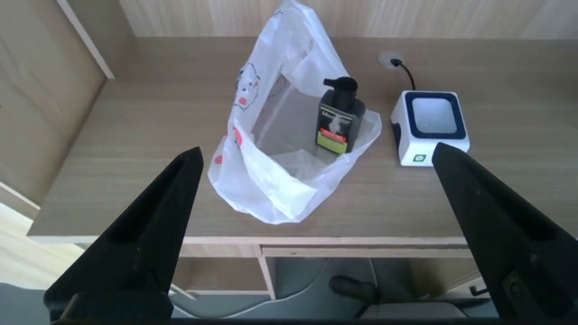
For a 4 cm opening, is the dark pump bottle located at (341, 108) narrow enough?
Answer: no
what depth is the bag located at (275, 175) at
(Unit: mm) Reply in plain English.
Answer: The bag located at (275, 175) appears at a camera distance of 369 mm.
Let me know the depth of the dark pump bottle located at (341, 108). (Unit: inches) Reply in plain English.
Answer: The distance from the camera to the dark pump bottle located at (341, 108) is 16.4 in.
